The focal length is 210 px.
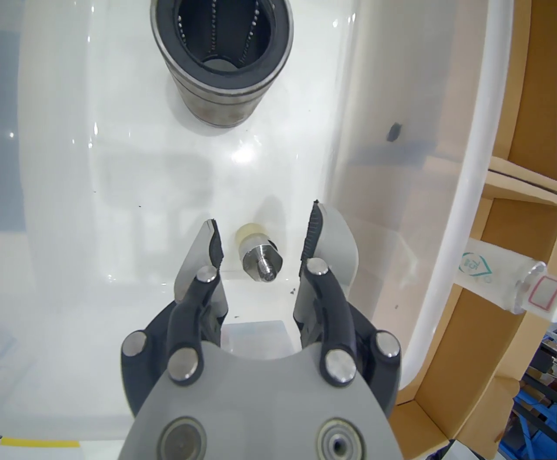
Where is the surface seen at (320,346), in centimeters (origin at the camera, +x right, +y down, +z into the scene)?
(1.5, 3.8, 6.2)

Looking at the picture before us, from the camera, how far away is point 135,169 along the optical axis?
0.451 feet

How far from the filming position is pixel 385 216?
116 millimetres

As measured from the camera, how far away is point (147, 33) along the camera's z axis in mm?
120

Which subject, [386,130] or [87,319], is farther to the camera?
[87,319]

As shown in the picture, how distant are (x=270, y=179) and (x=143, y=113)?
0.307 feet

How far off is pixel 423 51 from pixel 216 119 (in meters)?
0.111

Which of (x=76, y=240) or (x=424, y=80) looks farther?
(x=76, y=240)

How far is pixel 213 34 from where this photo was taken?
10.0 cm

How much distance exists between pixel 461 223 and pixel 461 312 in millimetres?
258

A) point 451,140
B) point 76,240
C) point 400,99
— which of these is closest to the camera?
point 451,140

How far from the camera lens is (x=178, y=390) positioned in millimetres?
51

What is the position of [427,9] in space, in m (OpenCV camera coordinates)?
(0.076, -0.102, 0.089)

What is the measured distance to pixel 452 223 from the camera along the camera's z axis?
8.5cm

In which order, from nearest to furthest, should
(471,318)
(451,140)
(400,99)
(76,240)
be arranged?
(451,140) < (400,99) < (76,240) < (471,318)

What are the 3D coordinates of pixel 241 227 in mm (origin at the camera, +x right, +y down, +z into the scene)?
(-24, 6, 163)

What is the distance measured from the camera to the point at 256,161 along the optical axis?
15.5cm

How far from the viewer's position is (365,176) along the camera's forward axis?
5.24 inches

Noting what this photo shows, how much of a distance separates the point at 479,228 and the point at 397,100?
0.735 ft

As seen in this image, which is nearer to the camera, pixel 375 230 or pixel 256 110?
pixel 375 230

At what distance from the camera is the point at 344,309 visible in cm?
7.1

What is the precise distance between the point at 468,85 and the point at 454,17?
3.2cm

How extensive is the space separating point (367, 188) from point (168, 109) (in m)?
0.138
